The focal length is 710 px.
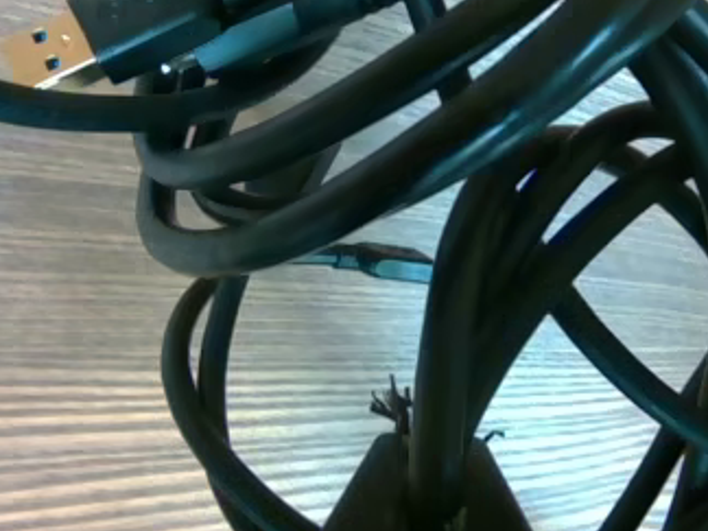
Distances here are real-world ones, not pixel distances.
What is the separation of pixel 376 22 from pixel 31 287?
0.119m

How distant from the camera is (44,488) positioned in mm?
234

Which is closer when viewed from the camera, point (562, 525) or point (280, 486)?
point (280, 486)

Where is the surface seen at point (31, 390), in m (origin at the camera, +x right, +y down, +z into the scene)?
(-0.091, 0.035, 0.216)

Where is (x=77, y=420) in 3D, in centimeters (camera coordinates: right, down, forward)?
(-8.2, 4.6, 22.8)

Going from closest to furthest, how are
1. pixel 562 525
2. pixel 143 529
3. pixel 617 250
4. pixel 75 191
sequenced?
1. pixel 75 191
2. pixel 143 529
3. pixel 617 250
4. pixel 562 525

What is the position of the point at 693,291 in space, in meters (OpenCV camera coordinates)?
(0.165, 0.013, 0.330)

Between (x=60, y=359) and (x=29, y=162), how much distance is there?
0.199ft

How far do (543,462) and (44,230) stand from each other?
0.250 metres

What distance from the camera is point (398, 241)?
24.3cm

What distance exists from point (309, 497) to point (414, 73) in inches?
9.47

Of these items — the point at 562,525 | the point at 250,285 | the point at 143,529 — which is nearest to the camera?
the point at 250,285

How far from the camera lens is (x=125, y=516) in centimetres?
25.3

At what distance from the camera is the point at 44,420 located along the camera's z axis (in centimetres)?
22.3

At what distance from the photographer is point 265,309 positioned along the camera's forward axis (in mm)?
235

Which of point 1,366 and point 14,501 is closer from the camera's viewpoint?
point 1,366

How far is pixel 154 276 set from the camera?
0.214 metres

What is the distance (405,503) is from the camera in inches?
3.05

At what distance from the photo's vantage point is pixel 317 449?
274 millimetres

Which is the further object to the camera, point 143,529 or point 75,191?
point 143,529

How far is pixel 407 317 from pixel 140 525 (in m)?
0.116

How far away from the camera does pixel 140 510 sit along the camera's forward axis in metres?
0.254
